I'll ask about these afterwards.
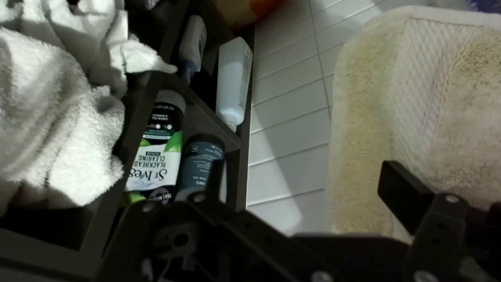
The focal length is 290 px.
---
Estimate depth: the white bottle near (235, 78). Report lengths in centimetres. About 53.6 cm.
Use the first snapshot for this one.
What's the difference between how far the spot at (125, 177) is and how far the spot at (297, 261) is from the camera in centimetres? Around 19.9 cm, I think.
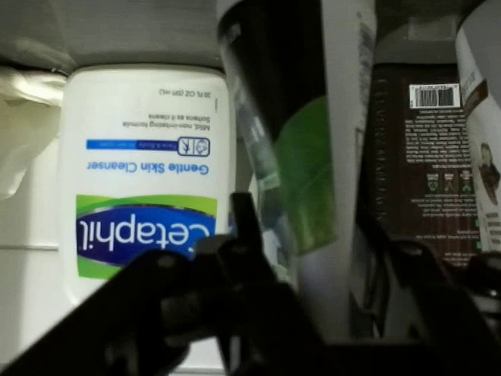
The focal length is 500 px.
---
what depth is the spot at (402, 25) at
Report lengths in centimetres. Depth: 23.0 cm.
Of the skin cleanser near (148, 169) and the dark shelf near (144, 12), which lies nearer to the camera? The closer one is the dark shelf.
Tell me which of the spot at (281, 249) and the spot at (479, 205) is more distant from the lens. That's the spot at (479, 205).
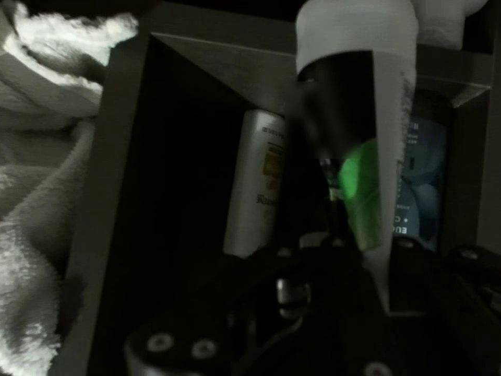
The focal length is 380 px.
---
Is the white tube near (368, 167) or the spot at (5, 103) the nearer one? The white tube near (368, 167), I think.
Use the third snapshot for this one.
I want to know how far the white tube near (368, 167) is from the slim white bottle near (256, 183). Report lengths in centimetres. That's roughly 18.0 cm.
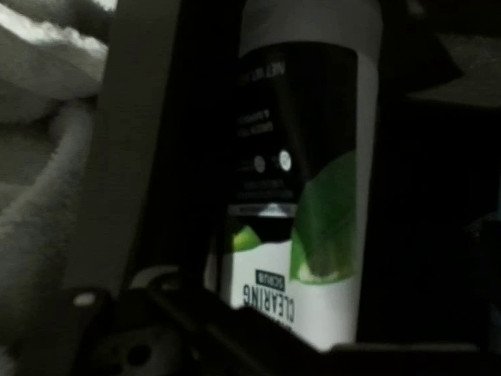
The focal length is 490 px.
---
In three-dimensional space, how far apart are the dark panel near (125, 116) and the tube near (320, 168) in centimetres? Around 5.7 cm, point to point.
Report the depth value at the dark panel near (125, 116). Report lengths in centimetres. About 13.7 cm.
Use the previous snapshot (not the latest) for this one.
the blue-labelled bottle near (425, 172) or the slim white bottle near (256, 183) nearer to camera The blue-labelled bottle is closer.
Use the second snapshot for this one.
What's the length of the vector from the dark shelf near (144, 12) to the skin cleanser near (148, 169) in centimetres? Somewhere around 9.1 cm.
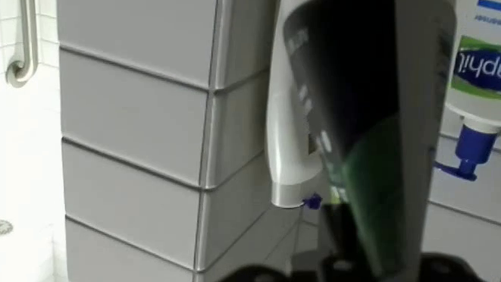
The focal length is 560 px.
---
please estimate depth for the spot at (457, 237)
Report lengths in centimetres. It's roughly 58.7 cm from the lens.
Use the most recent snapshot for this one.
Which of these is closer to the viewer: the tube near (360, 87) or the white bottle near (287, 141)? The tube is closer to the camera.
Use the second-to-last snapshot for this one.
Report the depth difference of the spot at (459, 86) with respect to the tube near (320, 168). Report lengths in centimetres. About 7.6 cm further away.
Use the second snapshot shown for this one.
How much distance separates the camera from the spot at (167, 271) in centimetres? Looks like 11.5 cm.
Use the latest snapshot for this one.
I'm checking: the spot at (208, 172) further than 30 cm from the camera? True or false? True
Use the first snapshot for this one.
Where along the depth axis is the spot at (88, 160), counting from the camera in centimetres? It's 23.8 cm away.
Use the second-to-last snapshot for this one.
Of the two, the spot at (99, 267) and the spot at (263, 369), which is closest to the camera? The nearer one is the spot at (263, 369).
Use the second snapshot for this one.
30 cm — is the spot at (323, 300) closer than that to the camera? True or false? True
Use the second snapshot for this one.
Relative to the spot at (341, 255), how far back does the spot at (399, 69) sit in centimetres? My estimate is 15.6 cm.
